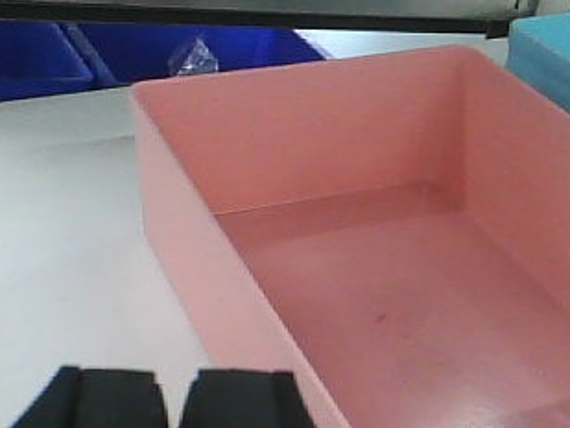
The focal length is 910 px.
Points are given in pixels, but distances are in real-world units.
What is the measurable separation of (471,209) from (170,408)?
253mm

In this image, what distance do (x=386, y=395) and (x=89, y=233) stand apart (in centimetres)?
20.1

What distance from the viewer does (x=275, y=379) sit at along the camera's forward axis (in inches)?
4.46

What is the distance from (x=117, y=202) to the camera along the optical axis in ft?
1.869

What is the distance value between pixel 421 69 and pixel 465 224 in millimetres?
101

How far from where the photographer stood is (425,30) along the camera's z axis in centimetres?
86.4

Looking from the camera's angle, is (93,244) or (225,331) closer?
(225,331)

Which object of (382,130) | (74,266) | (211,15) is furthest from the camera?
(211,15)

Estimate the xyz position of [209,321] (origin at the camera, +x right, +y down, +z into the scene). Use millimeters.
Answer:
(-37, 54, 448)

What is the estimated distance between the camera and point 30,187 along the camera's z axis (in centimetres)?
56.9

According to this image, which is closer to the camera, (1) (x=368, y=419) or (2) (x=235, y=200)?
(1) (x=368, y=419)

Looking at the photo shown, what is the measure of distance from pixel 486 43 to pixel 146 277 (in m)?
0.446

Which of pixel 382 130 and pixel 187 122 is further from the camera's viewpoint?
pixel 382 130

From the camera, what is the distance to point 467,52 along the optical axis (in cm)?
58.1

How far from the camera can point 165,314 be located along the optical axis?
49.2 centimetres

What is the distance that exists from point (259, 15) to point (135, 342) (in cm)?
40.2

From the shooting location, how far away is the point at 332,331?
49.8 cm

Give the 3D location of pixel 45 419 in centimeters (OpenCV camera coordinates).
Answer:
(-2.7, 2.3, 10.0)

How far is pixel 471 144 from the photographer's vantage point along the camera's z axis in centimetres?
59.0

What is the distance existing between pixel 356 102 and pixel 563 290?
160 mm

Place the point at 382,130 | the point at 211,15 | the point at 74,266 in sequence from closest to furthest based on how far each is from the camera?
the point at 74,266
the point at 382,130
the point at 211,15

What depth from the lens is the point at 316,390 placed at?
1.080 ft

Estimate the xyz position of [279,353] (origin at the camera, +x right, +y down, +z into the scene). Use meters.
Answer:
(-0.002, 0.054, 0.356)
